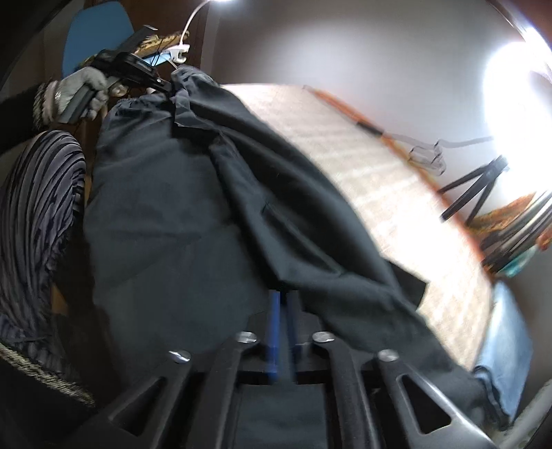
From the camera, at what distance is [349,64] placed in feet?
1.480

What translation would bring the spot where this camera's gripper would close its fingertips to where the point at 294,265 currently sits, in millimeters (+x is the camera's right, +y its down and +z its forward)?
(12, -14, 44)

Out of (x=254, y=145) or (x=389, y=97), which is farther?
(x=389, y=97)

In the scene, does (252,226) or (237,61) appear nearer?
(252,226)

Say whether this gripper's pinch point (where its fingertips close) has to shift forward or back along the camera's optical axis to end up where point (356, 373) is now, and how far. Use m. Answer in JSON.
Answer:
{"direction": "back", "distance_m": 0.072}

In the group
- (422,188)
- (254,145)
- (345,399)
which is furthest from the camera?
(422,188)

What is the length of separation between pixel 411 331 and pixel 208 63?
1.793m

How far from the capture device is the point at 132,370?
101mm

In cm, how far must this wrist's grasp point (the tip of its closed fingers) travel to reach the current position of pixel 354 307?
6.8

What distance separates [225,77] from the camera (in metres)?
1.036

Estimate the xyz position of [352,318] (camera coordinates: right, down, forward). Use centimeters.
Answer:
(5.9, 6.4, 15.4)

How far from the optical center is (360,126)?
1.560 ft

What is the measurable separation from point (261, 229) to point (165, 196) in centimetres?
10.5

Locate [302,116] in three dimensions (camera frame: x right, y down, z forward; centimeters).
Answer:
(5.4, -27.7, 43.1)

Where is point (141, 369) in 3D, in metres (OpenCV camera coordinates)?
(-0.095, 0.092, 0.104)

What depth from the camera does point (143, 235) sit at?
162mm

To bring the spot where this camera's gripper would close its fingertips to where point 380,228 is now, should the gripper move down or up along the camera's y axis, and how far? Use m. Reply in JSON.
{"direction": "up", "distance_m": 0.050}

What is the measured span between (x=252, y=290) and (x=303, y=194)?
102 millimetres

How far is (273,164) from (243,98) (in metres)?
0.349

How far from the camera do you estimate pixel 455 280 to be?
27.1cm

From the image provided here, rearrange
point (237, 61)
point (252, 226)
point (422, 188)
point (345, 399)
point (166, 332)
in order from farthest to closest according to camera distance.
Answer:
point (237, 61), point (422, 188), point (252, 226), point (166, 332), point (345, 399)

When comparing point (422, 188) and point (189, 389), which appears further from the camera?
point (422, 188)

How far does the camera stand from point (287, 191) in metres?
0.210

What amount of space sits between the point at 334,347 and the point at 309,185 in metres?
0.164

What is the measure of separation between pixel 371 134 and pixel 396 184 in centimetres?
18.9

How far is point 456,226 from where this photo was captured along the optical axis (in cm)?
36.2

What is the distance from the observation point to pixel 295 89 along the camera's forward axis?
0.562 m
